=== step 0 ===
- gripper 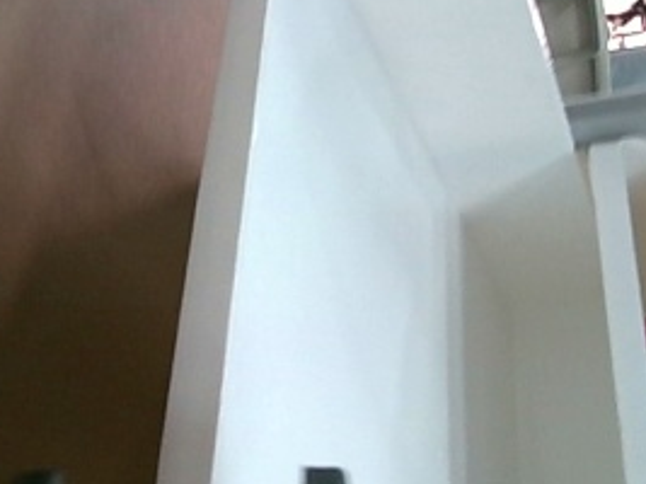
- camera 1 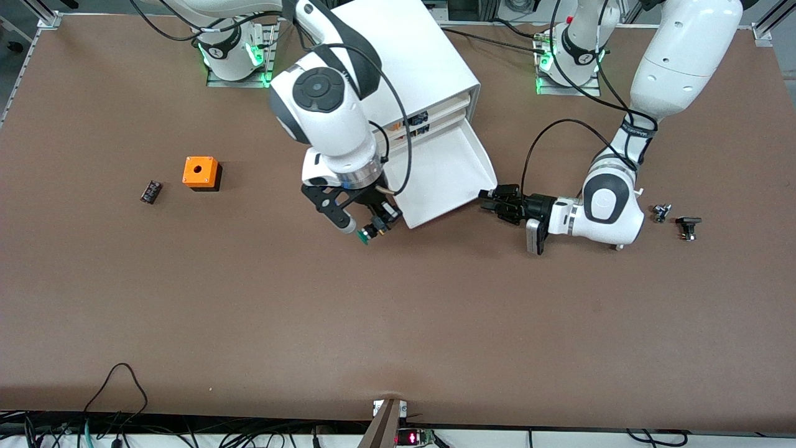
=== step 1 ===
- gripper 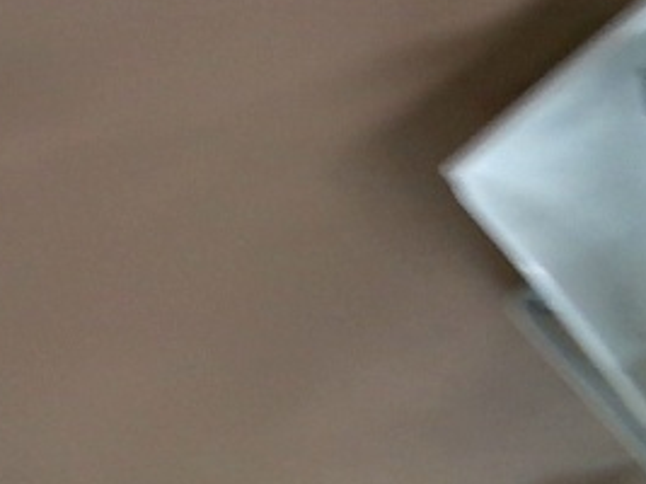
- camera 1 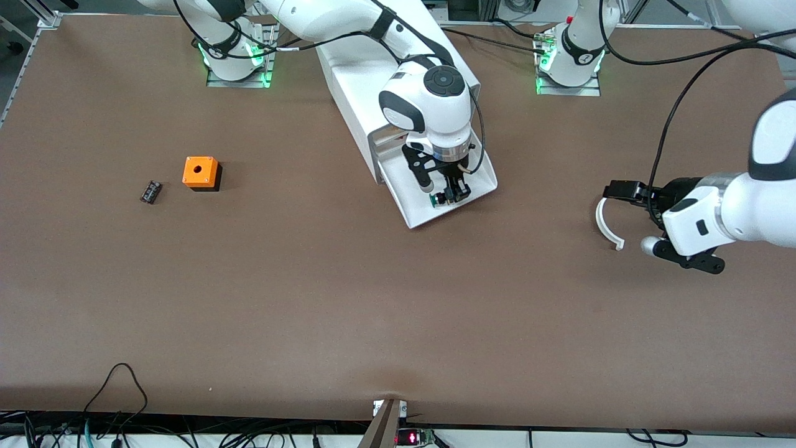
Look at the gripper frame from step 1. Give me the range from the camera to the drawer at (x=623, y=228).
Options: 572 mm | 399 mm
572 mm

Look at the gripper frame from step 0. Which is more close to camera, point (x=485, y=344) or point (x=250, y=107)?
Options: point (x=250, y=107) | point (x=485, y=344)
point (x=250, y=107)

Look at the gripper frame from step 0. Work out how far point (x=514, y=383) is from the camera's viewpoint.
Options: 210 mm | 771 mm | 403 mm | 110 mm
403 mm

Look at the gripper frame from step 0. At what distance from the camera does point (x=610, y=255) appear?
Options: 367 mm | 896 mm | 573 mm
367 mm

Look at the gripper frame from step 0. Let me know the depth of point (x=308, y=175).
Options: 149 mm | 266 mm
266 mm

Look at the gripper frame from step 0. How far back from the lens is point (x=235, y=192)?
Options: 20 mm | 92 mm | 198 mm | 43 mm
198 mm

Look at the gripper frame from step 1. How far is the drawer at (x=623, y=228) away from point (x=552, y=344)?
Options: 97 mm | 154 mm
97 mm

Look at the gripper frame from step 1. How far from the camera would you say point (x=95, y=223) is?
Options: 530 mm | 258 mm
530 mm

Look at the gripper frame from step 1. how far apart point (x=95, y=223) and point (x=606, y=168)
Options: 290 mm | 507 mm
290 mm

